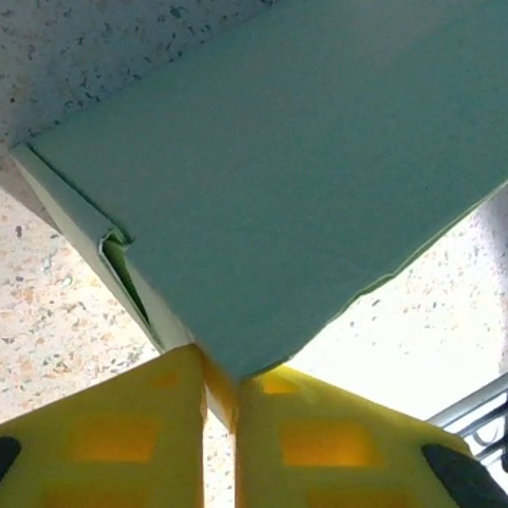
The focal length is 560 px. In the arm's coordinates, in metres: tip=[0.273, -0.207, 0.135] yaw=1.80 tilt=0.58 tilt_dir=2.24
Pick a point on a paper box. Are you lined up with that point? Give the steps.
Paper box: pixel (264, 179)
Where the gripper would land: (159, 323)
Gap right in the image: about 0.020 m
Gap up in the image: about 0.028 m
Image right, in the arm's axes = (cos(yaw), sin(yaw)) = (cos(1.80), sin(1.80)) = (-0.227, 0.974)
Image up, in the arm's axes = (-sin(yaw), cos(yaw)) = (-0.974, -0.227)
Move = gap right * image right + gap up * image up = 0.020 * (-0.227, 0.974) + 0.028 * (-0.974, -0.227) = (-0.032, 0.013) m
New position = tip + move = (0.273, -0.207) + (-0.032, 0.013) = (0.241, -0.194) m
Distance to move = sqrt((-0.032)^2 + 0.013^2) = 0.035 m
Lined up (within 0.02 m)? 0.035 >= 0.02, so no
